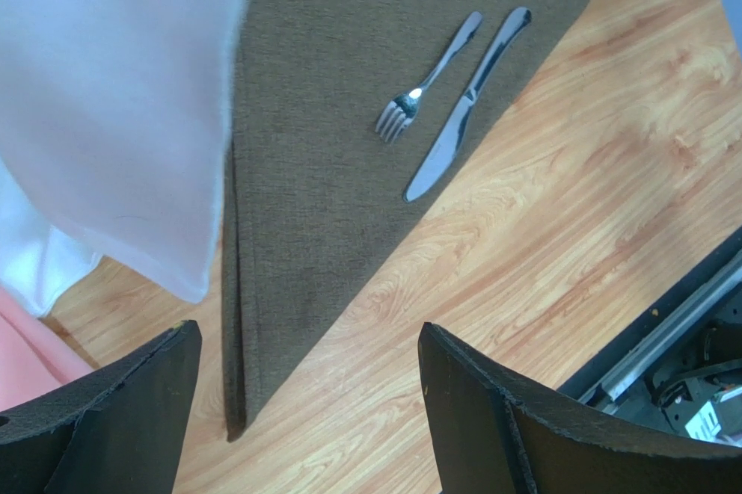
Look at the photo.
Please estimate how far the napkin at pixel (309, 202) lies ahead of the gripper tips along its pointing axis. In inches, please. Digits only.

7.4

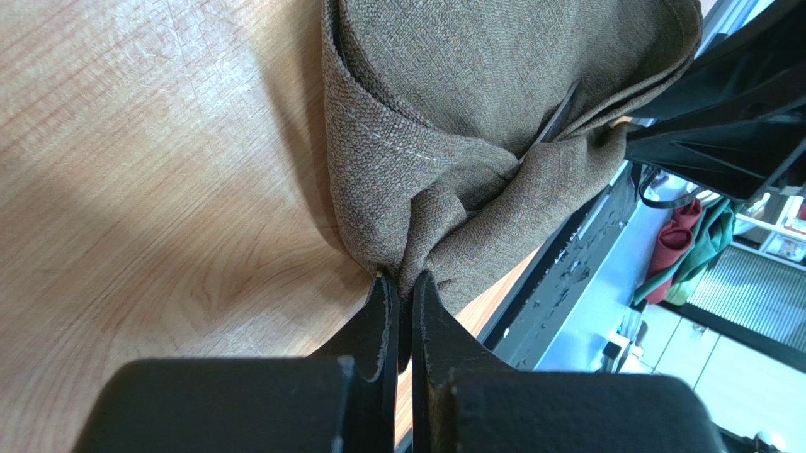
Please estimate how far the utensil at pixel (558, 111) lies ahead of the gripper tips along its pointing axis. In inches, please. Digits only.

3.5

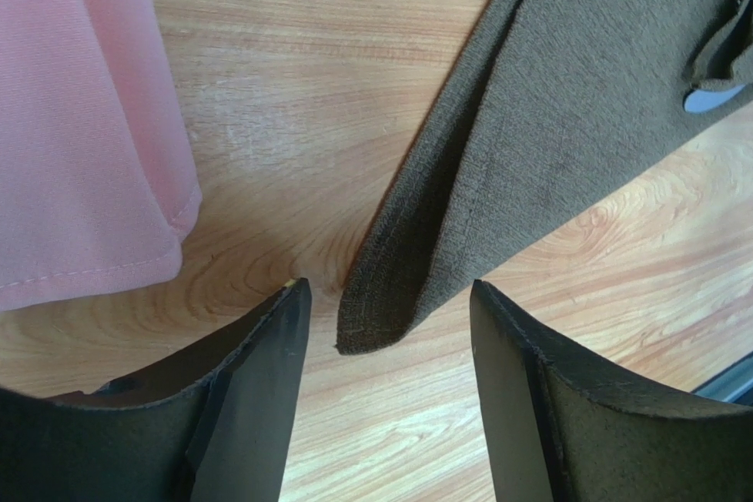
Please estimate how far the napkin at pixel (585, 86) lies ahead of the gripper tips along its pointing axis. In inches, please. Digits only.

3.7

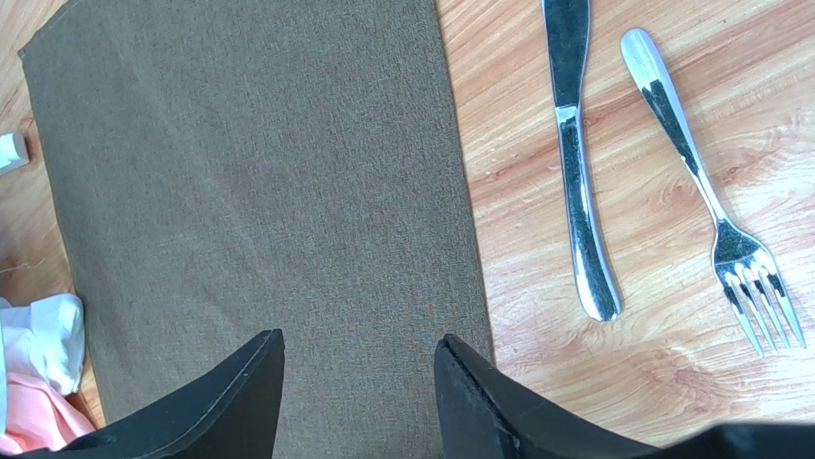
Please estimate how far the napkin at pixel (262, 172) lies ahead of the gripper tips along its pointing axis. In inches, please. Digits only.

9.3

